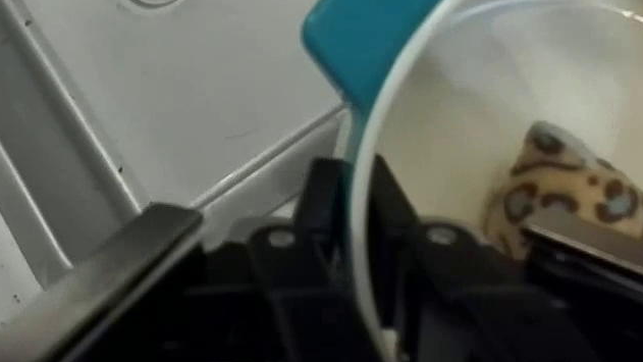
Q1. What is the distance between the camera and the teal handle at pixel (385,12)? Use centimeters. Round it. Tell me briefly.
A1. Its depth is about 16 centimetres.

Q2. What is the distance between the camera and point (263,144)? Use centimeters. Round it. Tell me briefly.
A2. Its depth is about 34 centimetres.

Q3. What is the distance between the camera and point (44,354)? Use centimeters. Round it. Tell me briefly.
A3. Its depth is about 9 centimetres.

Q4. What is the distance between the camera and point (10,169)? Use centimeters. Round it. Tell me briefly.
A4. Its depth is about 28 centimetres.

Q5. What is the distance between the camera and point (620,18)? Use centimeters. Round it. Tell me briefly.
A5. Its depth is about 19 centimetres.

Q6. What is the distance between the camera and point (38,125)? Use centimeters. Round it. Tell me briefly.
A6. Its depth is about 32 centimetres.

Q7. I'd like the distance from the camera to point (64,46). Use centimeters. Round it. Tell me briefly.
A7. I'd estimate 36 centimetres.

